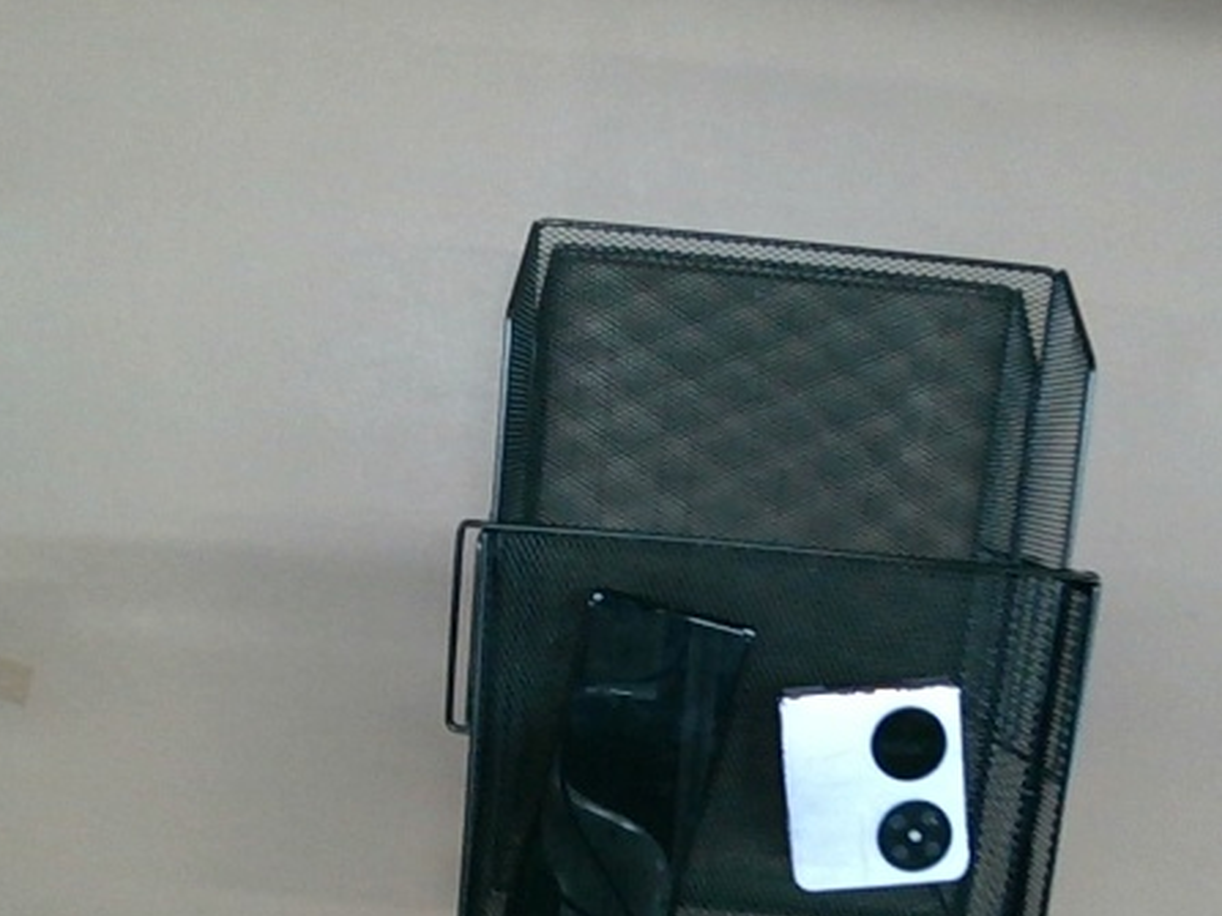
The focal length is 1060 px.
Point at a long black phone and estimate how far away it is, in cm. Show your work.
Pixel: (624, 775)
Edges: (554, 759), (707, 800)
Apparent size = √((707 − 554)² + (800 − 759)²) = 158 px
True size ≈ 6.7 cm
Distance = focal length × true size / apparent size = 1060 × 6.7 / 158 = 44.9 cm
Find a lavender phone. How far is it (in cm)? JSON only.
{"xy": [873, 788], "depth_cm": 44.3}
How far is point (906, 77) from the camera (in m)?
0.538
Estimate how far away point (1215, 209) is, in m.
0.545
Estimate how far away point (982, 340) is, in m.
0.554
